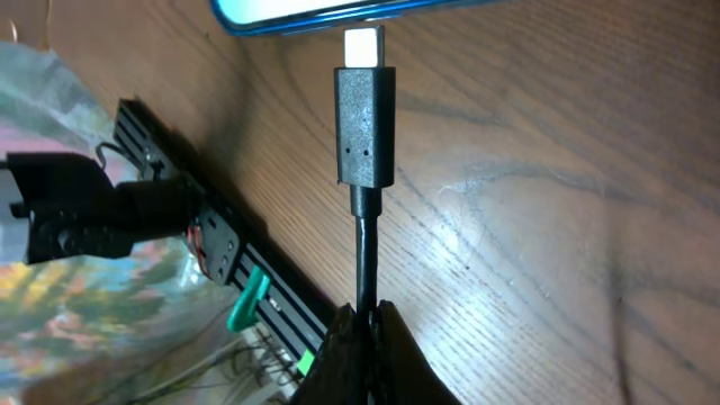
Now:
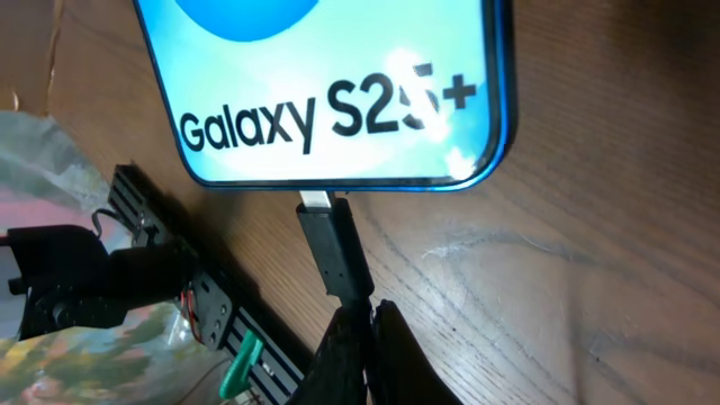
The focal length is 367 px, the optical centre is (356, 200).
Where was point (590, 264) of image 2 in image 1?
[623, 200]
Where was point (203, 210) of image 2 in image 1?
[209, 146]
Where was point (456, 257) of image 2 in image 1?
[474, 192]
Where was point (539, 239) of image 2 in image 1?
[568, 172]
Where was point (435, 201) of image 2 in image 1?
[454, 134]
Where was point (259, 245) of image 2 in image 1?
[266, 182]
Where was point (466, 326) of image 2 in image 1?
[480, 265]
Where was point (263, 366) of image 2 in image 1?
[270, 301]
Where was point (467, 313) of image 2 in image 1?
[482, 251]
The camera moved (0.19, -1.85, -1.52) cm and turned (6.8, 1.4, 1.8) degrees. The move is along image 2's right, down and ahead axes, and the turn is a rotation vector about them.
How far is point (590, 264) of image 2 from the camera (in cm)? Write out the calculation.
In image 1: (623, 200)
Lens distortion: small
Corrected for the turn = (623, 200) rotated by (-6.8, -1.4, -1.8) degrees = (612, 235)
Parallax in y = 235 - 264 = -29 px
Pixels from centre = 235 - 200 = 35 px
Depth = (focal length * move down - pixels from centre * move ahead) / parallax = (367 * (-1.85) - 35 * (-1.52)) / (-29) = (-678.95 - (-53.2)) / (-29) = -625.75 / (-29) = 21.6 cm
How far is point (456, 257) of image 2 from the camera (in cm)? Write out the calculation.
In image 1: (474, 192)
Lens distortion: small
Corrected for the turn = (474, 192) rotated by (-6.8, -1.4, -1.8) degrees = (465, 232)
Parallax in y = 232 - 257 = -25 px
Pixels from centre = 232 - 200 = 32 px
Depth = (focal length * move down - pixels from centre * move ahead) / parallax = (367 * (-1.85) - 32 * (-1.52)) / (-25) = (-678.95 - (-48.64)) / (-25) = -630.31 / (-25) = 25.2 cm
